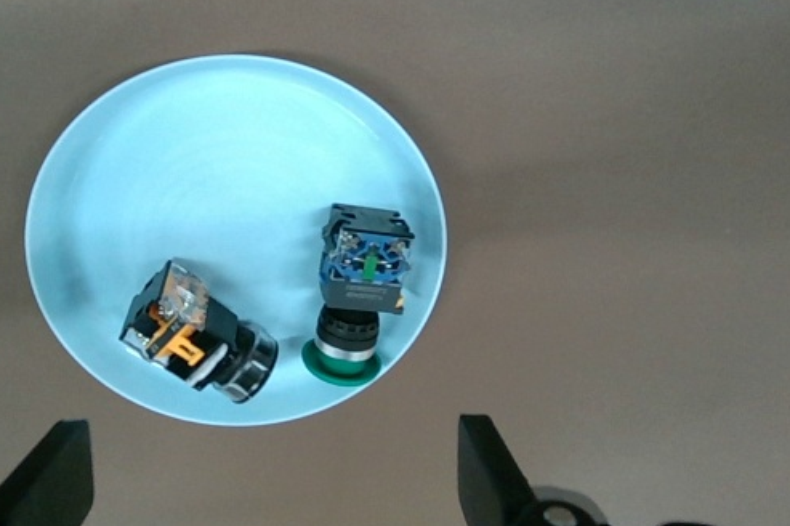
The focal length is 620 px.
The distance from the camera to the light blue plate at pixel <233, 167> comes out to 10.9 inches.
